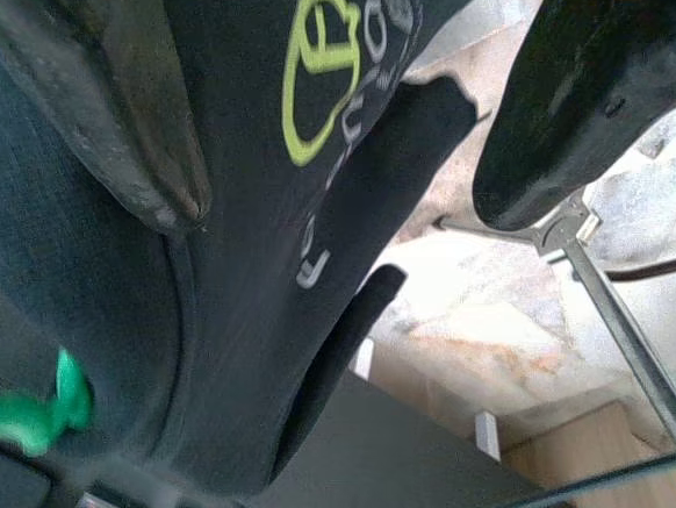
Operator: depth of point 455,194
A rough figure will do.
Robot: 88 centimeters.
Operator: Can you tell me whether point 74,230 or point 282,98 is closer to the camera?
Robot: Point 74,230.
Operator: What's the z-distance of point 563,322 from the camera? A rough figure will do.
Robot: 98 centimeters.
